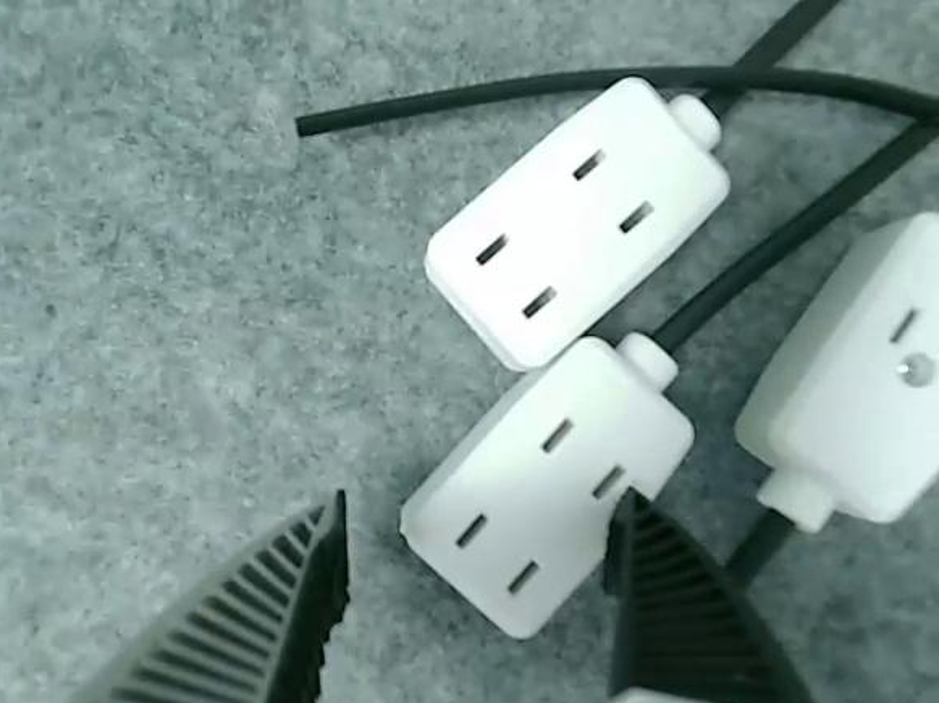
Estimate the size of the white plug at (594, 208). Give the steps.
Real span ≈ 5.5 cm
Endpoints: (466, 319), (708, 110)
Span in pixels = √((708 - 466)² + (319 - 110)²) = 320 px
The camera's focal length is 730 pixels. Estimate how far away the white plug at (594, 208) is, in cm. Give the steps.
Depth = focal length · real span / span in pixels = 730 · 5.5 / 320 = 12.5 cm
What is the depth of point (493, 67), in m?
0.131
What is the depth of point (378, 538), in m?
0.138
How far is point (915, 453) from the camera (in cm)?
11.5
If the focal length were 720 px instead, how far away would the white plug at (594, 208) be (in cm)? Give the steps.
Depth = focal length · real span / span in pixels = 720 · 5.5 / 320 = 12.4 cm
